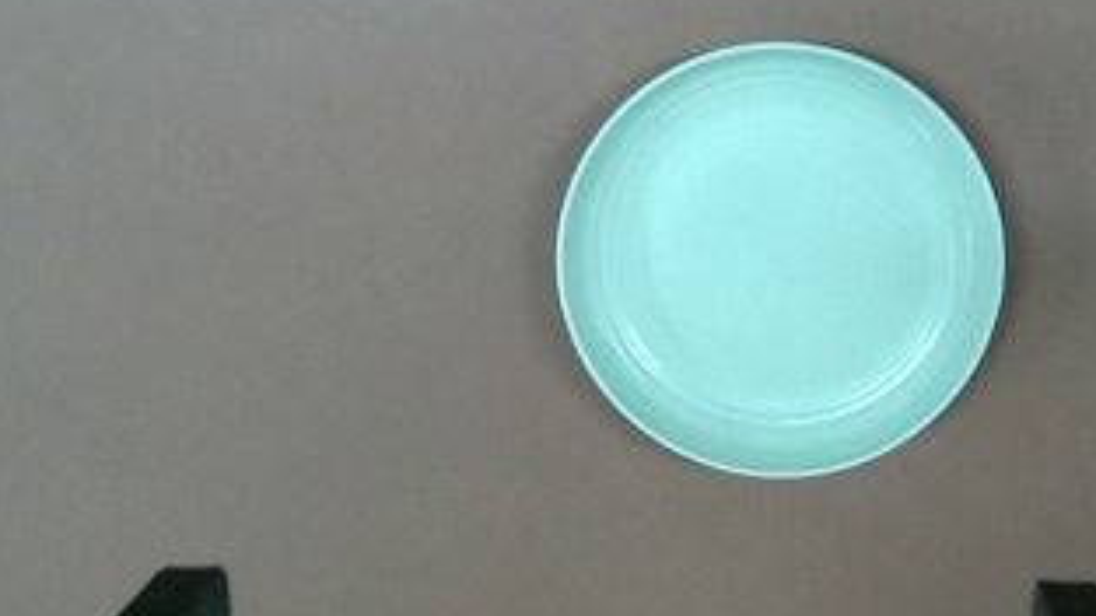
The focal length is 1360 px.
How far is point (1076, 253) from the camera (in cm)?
62.6
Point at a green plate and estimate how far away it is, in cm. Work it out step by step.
Position in the image: (782, 260)
Edge pixels: (555, 260), (1006, 260)
Size in pixels = 1006 - 555 = 451 px
Physical size ≈ 20.3 cm
Depth = focal length * physical size / size in pixels = 1360 * 20.3 / 451 = 61.2 cm
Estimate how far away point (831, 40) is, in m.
0.618
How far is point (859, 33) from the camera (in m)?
0.617
